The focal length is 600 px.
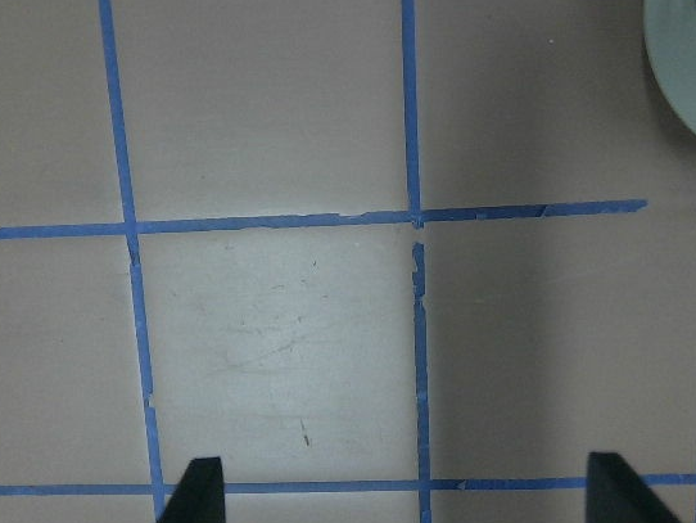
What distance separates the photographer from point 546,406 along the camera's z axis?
503 millimetres

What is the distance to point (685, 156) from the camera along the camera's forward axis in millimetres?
461

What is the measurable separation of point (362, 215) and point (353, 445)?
0.200 meters

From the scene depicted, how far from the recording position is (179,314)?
0.506 m

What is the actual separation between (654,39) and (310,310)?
12.91 inches

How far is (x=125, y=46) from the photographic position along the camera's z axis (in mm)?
470

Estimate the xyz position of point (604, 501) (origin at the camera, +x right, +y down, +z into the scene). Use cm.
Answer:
(5.8, 5.5, 13.5)

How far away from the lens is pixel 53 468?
1.765 feet

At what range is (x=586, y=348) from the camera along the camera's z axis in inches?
19.38

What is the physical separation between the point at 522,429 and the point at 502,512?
0.256ft

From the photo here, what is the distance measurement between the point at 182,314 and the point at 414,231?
0.206 metres

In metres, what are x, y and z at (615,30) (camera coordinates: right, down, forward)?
(0.203, -0.176, 0.448)

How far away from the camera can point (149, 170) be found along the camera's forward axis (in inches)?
19.15

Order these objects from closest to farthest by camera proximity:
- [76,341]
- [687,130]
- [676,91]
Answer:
[676,91] → [687,130] → [76,341]

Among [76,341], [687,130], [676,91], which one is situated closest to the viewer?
[676,91]

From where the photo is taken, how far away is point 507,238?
0.480 metres

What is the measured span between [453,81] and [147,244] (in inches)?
11.10

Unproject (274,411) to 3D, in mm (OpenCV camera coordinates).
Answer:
(-64, 130, 517)

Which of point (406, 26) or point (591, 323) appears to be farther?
point (591, 323)

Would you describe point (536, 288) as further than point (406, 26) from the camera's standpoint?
Yes

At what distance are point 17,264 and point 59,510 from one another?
0.749 feet

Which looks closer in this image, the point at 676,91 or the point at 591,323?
the point at 676,91

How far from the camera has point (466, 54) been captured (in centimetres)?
45.7
